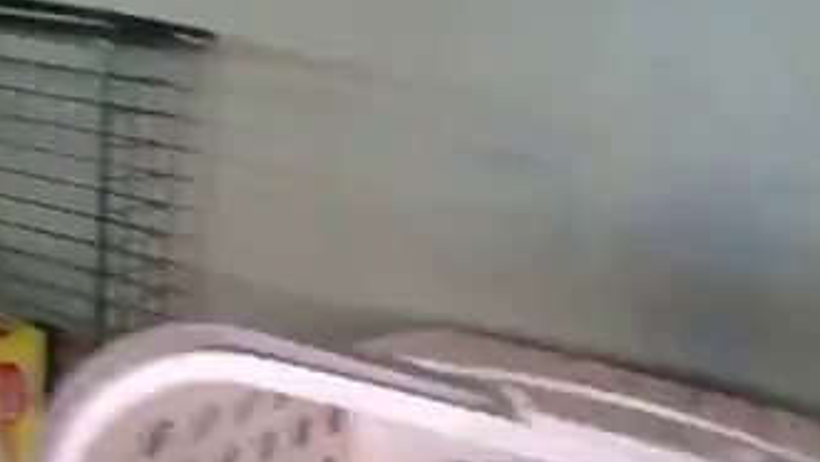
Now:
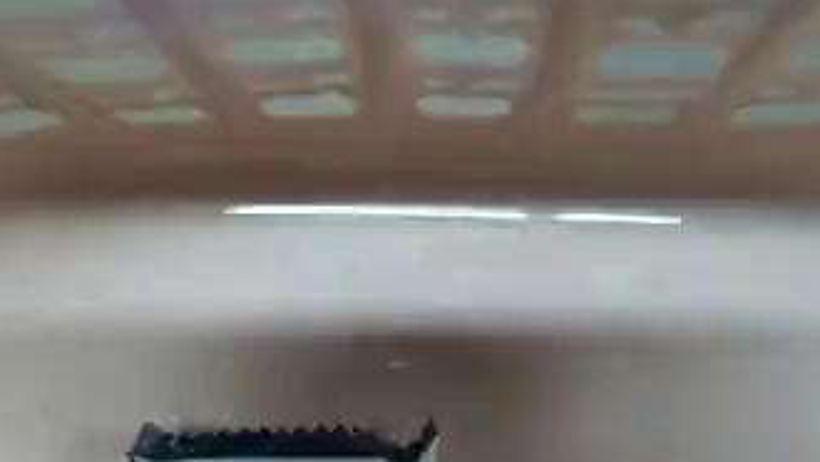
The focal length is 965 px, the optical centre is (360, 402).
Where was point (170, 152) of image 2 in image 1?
[488, 345]
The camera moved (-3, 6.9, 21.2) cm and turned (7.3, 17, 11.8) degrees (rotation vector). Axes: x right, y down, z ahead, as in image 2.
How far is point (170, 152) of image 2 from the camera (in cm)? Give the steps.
Same point in image 1: (488, 345)
Lens distortion: small
Without the rotation = (488, 345) rotated by (-7.3, -17, -11.8) degrees = (199, 473)
Shift in y = 473 - 152 = 321 px
Pixels from centre = 473 - 402 = 71 px
Depth = (focal length * move down - pixels from centre * move ahead) / shift = (965 * 6.9 - 71 * 21.2) / 321 = (6658.5 - 1505.2) / 321 = 5153.3 / 321 = 16.1 cm
